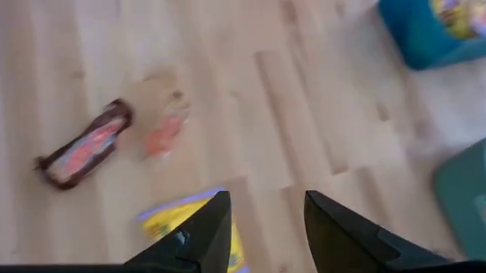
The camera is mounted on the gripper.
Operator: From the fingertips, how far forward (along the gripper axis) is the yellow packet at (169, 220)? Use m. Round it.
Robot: 0.12 metres
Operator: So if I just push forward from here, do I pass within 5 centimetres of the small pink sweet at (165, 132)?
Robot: No
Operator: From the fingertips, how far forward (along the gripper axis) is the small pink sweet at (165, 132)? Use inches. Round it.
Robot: 7 inches
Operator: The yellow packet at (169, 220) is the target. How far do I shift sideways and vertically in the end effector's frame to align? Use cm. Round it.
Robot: 8 centimetres left, 8 centimetres down
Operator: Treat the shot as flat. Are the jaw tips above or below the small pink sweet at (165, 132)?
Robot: Below
